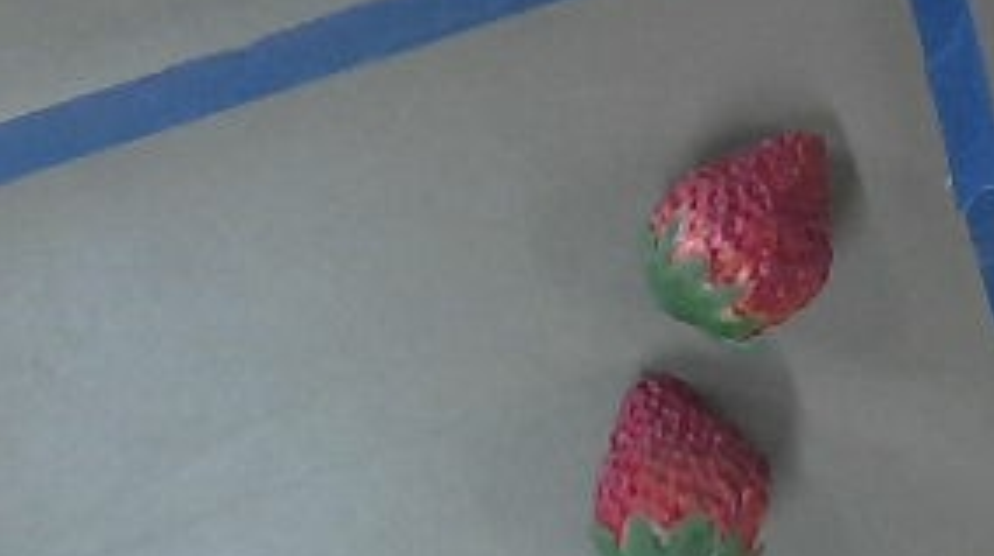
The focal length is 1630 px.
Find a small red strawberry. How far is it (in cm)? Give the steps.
Location: (687, 477)
Opposite edges: (599, 474), (764, 503)
Span in the image = √((764 − 599)² + (503 − 474)²) = 168 px
Real span ≈ 2.9 cm
Distance from the camera = focal length × real span ÷ span in the image = 1630 × 2.9 ÷ 168 = 28.1 cm
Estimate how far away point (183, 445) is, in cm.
30.1
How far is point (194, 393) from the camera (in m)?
0.299
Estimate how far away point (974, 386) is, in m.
0.306
